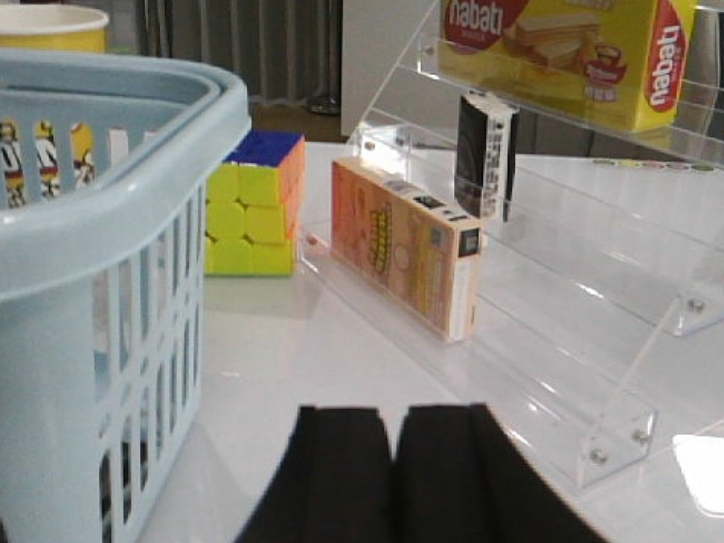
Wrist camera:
[request] Between the spot at (211,379) and the spot at (383,171), how much farther out is the latter in millimeters? Answer in JSON.
[reply] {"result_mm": 85}
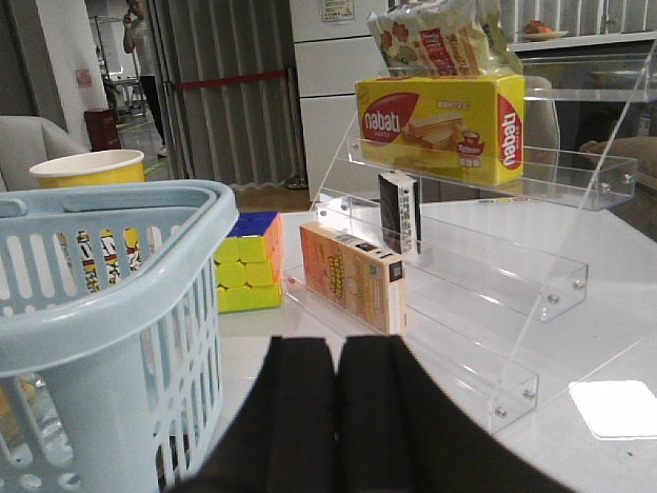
[request] Between the spot at (201,391) and the spot at (608,368), how much farther out is the latter in millimeters? Answer in JSON.
[reply] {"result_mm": 82}
